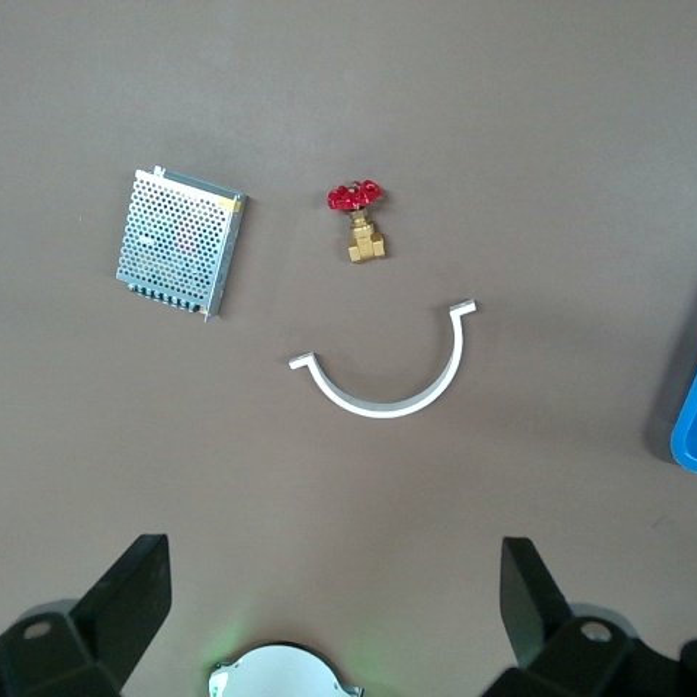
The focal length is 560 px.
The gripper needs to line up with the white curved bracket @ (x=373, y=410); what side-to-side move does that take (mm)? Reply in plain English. The lateral move that lines the hand up with the white curved bracket @ (x=373, y=410) is 13 millimetres right.
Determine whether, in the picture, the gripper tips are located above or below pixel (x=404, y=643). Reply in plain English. The gripper tips appear above pixel (x=404, y=643) in the picture.
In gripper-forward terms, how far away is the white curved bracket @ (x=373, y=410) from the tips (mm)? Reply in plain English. Depth-wise, along the approach, the white curved bracket @ (x=373, y=410) lies in front of the fingers by 430 millimetres.
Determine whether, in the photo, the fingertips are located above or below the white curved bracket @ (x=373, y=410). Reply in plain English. In the photo, the fingertips are below the white curved bracket @ (x=373, y=410).
